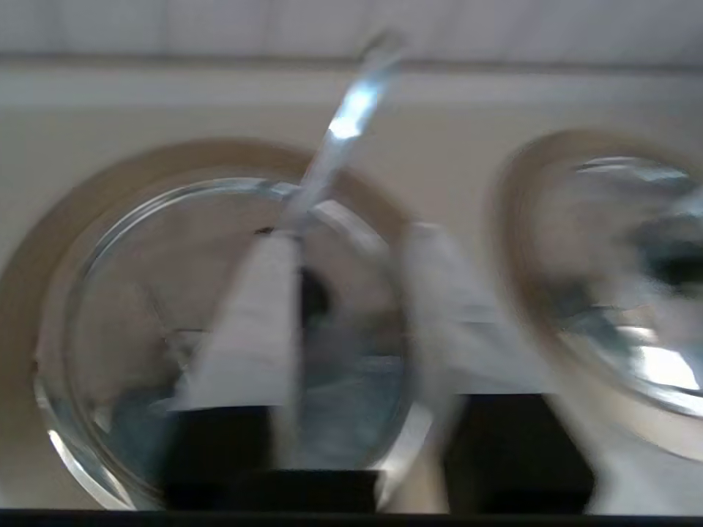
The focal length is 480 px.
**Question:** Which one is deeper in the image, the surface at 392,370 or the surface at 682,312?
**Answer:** The surface at 682,312.

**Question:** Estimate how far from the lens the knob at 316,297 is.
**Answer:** Approx. 33.9 cm.

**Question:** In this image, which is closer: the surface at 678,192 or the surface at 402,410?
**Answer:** The surface at 402,410.

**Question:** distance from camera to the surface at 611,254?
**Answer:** Approx. 45.3 cm.

